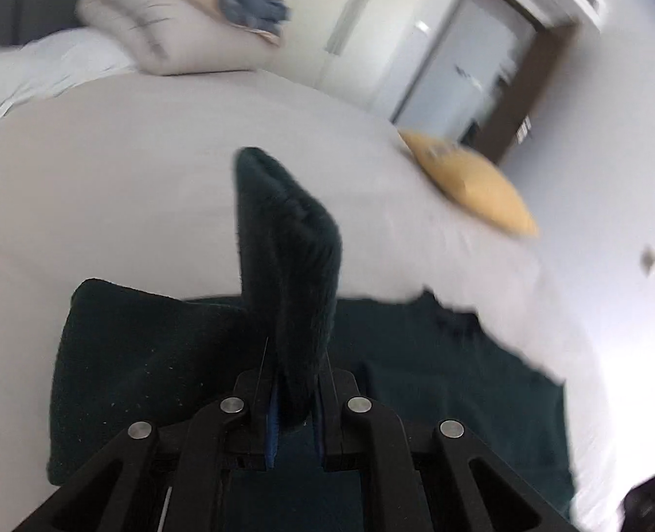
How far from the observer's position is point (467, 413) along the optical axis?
263 millimetres

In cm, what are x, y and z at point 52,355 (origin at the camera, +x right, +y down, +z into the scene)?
(-20.5, 6.9, 15.0)

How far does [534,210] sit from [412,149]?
1.754m

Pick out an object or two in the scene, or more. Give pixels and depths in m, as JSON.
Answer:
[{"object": "yellow pillow", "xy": [470, 188], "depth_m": 0.744}, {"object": "rolled beige duvet", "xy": [167, 37], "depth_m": 0.571}, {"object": "pale bed sheet", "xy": [108, 174], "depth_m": 0.310}]

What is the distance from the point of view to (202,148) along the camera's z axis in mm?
445

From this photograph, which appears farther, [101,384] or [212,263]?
[212,263]

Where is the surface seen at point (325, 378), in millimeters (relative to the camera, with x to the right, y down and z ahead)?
(0, 39, 100)

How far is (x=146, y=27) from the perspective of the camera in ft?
1.838

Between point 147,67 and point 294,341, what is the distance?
0.936 meters

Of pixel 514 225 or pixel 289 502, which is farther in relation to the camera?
pixel 514 225

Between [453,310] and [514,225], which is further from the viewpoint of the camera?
[514,225]

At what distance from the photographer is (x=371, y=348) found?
0.290 meters

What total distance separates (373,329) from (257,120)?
55.9cm

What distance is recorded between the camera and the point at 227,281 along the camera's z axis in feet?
0.924

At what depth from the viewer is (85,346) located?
141mm

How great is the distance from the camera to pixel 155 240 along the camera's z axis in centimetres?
27.6

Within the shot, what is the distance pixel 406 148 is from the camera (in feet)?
3.470

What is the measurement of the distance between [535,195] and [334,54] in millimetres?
1904
